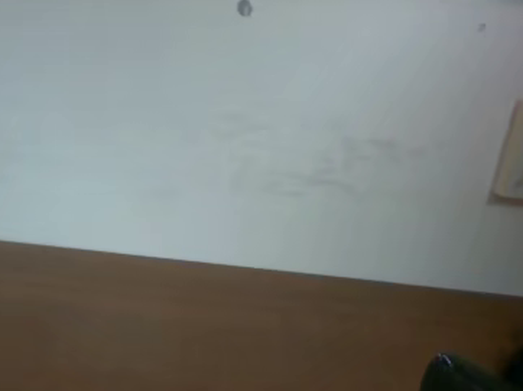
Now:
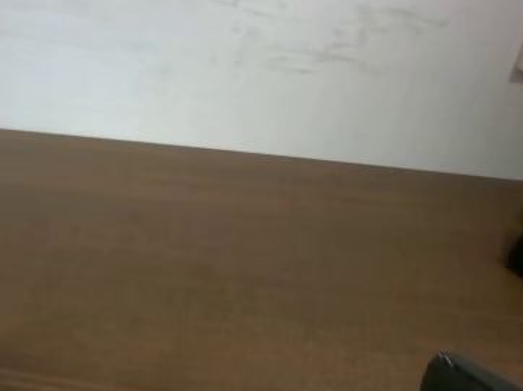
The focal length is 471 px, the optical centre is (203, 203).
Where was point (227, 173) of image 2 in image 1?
[225, 289]
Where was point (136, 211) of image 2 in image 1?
[137, 329]
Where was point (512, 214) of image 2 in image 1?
[503, 331]
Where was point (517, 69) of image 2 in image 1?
[494, 194]
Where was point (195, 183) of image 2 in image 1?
[195, 300]
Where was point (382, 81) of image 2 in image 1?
[369, 203]
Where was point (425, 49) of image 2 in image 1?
[406, 175]
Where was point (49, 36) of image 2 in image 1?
[63, 161]
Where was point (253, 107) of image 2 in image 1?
[250, 225]
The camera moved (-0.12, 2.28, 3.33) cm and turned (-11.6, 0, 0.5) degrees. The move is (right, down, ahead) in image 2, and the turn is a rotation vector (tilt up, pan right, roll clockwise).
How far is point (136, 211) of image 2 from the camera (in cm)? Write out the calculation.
Same point in image 1: (137, 329)
Lens distortion: small
Without the rotation = (137, 329) rotated by (11.6, 0, -0.5) degrees = (140, 231)
Parallax in y = 231 - 211 = 20 px
Pixels from centre = 231 - 203 = 28 px
Depth = (focal length * move down - pixels from centre * move ahead) / parallax = (471 * 2.28 - 28 * 3.33) / 20 = (1073.88 - 93.24) / 20 = 980.64 / 20 = 49.0 cm
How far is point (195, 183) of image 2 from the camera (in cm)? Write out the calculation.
Same point in image 1: (195, 300)
Lens distortion: small
Without the rotation = (195, 300) rotated by (11.6, 0, -0.5) degrees = (196, 203)
Parallax in y = 203 - 183 = 20 px
Pixels from centre = 203 - 203 = 0 px
Depth = (focal length * move down - pixels from centre * move ahead) / parallax = (471 * 2.28 - 0 * 3.33) / 20 = (1073.88 - 0) / 20 = 1073.88 / 20 = 53.7 cm
